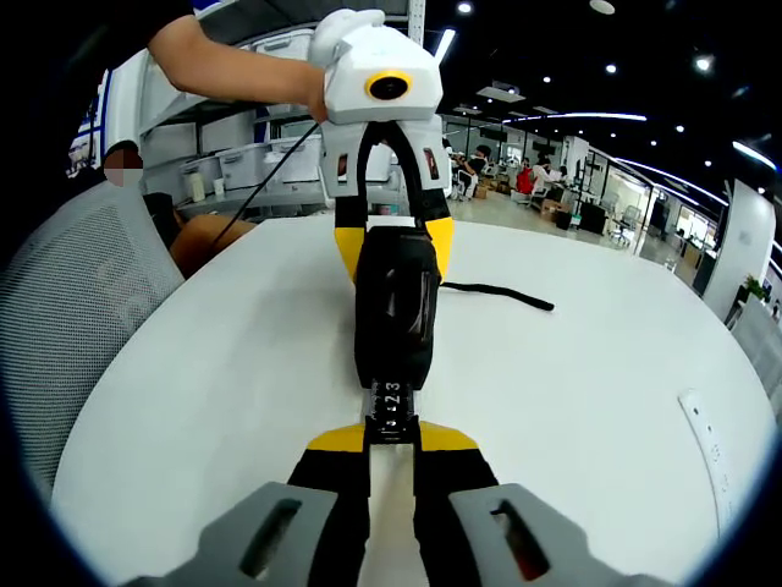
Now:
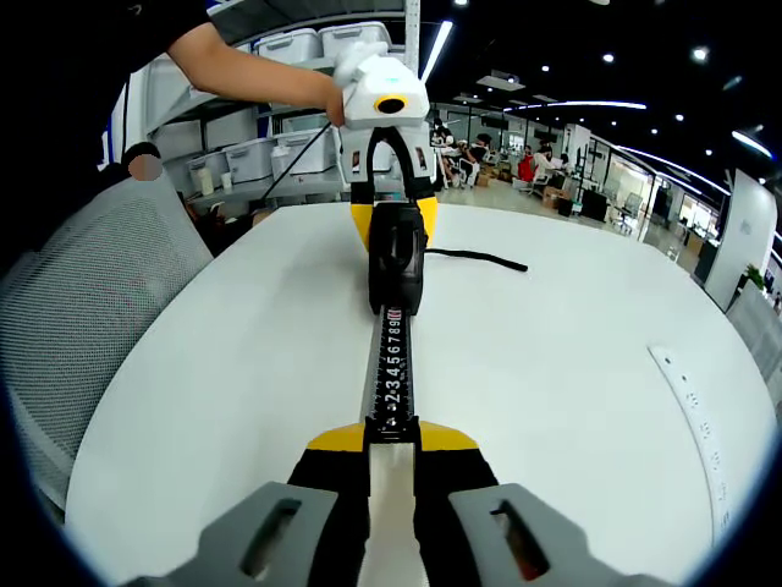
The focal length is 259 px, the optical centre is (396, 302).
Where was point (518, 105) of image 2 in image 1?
[518, 117]
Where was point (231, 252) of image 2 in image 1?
[204, 273]
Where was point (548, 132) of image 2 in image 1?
[546, 144]
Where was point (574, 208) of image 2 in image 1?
[573, 221]
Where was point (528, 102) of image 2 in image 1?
[528, 113]
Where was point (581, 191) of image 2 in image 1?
[579, 204]
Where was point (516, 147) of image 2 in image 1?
[514, 159]
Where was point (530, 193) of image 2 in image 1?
[528, 206]
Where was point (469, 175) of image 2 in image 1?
[468, 187]
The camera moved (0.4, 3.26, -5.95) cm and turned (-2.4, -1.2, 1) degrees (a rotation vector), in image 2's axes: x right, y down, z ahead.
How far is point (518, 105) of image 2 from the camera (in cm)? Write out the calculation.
Same point in image 1: (518, 117)
Lens distortion: too large to triangulate
Estimated depth ≈ 414.9 cm
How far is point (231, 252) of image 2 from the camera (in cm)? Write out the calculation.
Same point in image 1: (204, 273)
Lens distortion: too large to triangulate
Estimated depth ≈ 34.3 cm
